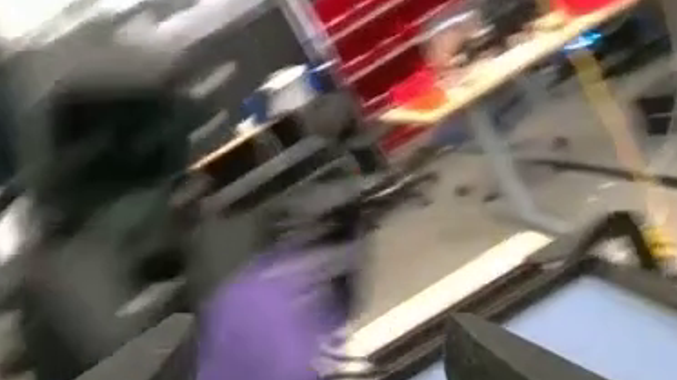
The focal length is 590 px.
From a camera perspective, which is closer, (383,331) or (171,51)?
(171,51)

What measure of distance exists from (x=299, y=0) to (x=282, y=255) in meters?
4.304

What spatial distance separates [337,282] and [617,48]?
14.382 feet

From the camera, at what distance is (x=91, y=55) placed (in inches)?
6.98

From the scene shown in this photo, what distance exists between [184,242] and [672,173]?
2.855m

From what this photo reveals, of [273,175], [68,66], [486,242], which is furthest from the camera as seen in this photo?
[273,175]

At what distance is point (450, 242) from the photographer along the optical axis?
309.4cm

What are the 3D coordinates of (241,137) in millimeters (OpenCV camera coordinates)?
(-698, -369, 4156)

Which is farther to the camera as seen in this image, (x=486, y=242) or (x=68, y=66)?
(x=486, y=242)

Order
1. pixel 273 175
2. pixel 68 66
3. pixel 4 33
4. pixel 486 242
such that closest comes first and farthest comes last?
1. pixel 68 66
2. pixel 4 33
3. pixel 486 242
4. pixel 273 175

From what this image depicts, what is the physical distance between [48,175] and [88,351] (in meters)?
0.065

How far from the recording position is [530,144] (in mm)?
3804

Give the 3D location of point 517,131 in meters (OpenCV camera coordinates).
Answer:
(1.168, -0.376, 4.135)

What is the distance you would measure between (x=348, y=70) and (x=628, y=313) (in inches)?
147.02

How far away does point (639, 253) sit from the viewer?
0.733 metres

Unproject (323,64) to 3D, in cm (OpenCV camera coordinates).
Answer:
(-12.5, -87.3, 423.3)

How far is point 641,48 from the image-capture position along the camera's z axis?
407.5 centimetres

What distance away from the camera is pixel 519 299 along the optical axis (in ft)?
2.379

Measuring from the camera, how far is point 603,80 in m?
4.132

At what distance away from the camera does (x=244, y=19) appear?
13.924 ft

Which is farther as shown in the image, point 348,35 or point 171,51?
point 348,35

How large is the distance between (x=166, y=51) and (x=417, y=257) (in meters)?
3.009

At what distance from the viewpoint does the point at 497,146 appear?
283.7 cm
